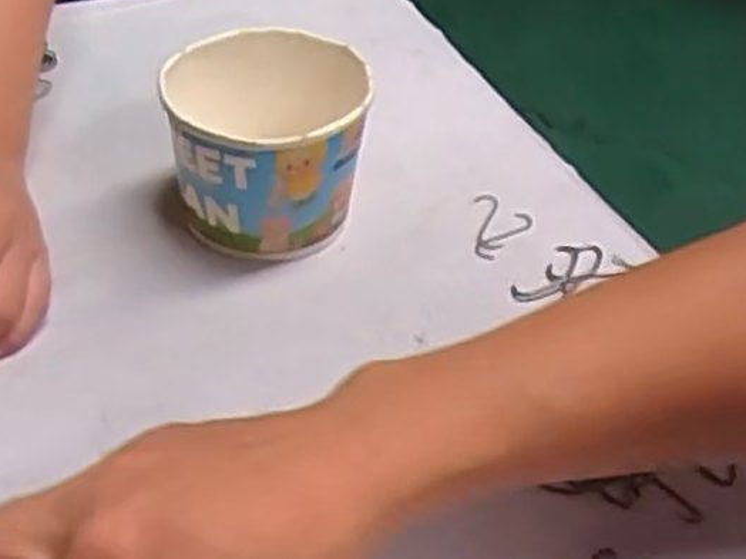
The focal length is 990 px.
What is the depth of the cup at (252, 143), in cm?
45.6
